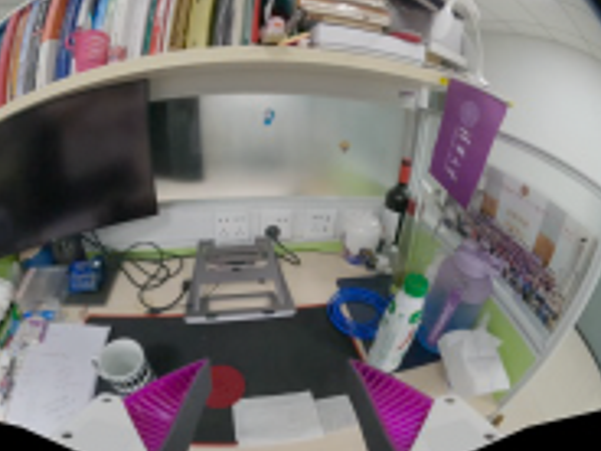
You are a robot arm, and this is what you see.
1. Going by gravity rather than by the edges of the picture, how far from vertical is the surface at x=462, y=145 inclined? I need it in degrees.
1°
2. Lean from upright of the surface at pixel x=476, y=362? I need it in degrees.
61°
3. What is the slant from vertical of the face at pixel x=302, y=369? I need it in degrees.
89°
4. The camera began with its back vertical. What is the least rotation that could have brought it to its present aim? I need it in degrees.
28°
